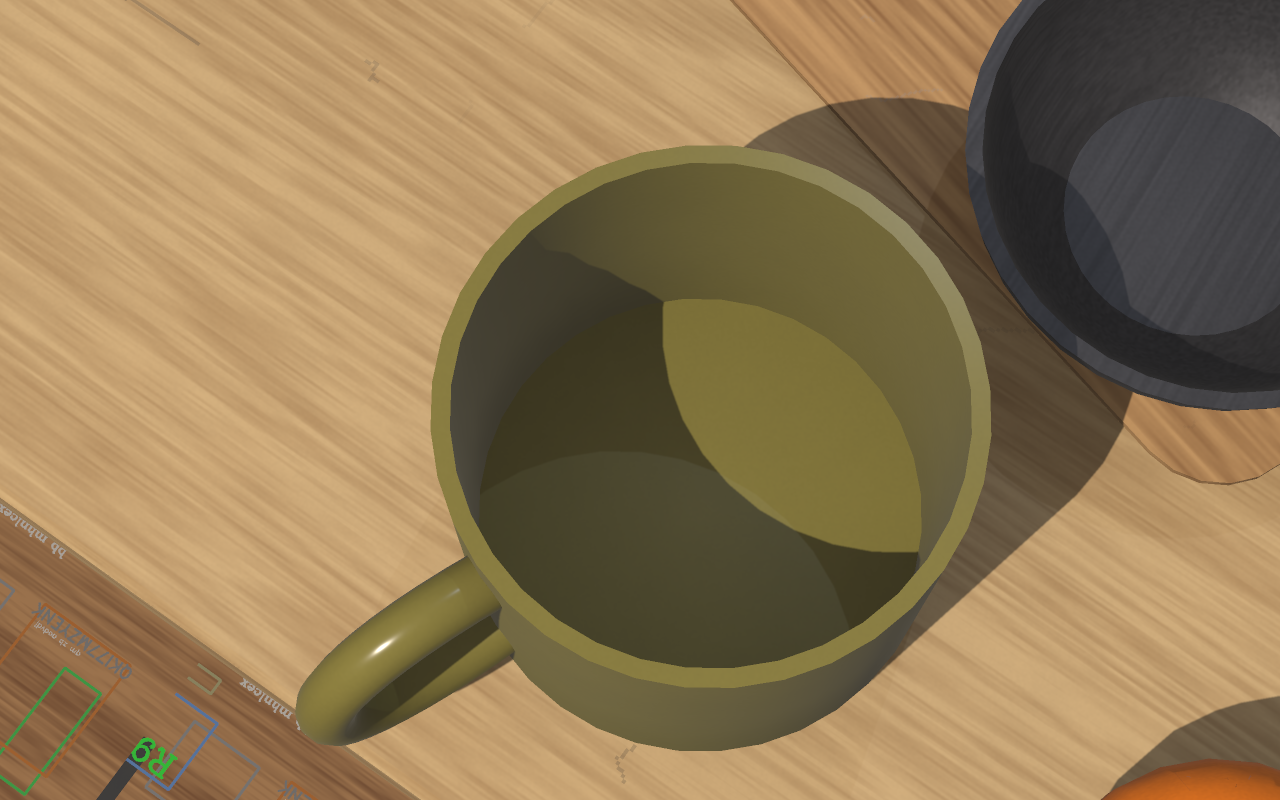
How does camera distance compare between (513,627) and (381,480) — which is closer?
(513,627)

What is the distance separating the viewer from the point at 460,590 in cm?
40.0

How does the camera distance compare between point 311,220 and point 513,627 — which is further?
point 311,220

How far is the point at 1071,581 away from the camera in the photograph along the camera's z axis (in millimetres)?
470

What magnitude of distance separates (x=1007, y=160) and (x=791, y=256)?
0.052 metres

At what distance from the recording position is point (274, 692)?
0.467m

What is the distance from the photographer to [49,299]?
484mm

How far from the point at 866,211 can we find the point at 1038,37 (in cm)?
8.0

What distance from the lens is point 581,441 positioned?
18.61 inches

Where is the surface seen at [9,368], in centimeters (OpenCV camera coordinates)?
(-11.7, -0.6, 48.1)

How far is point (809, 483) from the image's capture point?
0.471m

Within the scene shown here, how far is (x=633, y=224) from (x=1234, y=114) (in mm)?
128

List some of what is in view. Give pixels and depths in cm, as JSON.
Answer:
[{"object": "mug", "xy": [685, 458], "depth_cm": 47.2}]

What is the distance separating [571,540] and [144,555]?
0.078 meters

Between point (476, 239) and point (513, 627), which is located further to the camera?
point (476, 239)

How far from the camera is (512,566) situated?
1.532 ft

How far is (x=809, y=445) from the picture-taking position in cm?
47.3

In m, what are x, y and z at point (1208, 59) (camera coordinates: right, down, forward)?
(0.107, -0.064, 0.485)
